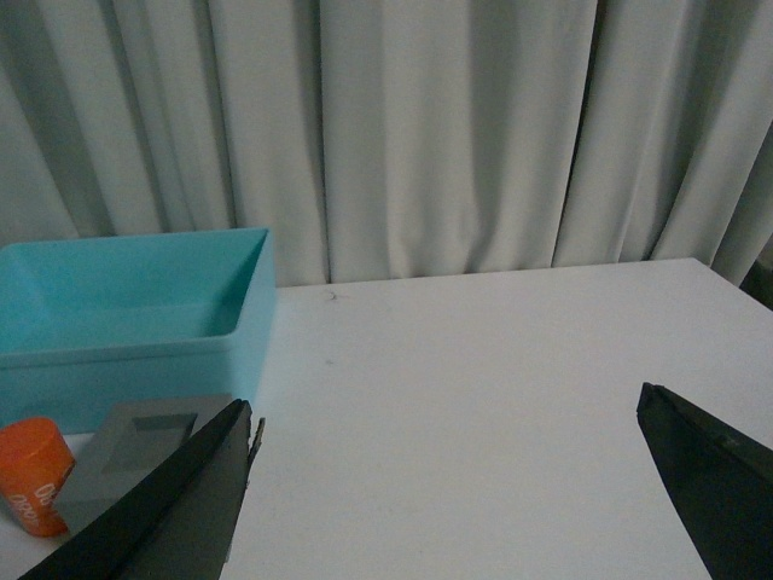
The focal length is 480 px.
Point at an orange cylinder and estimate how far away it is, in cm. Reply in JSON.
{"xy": [33, 475], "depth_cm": 33.7}
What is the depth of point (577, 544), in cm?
35.4
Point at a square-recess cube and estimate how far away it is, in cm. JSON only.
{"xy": [139, 441], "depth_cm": 35.9}
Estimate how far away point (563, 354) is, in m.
0.548
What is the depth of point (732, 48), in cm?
55.5
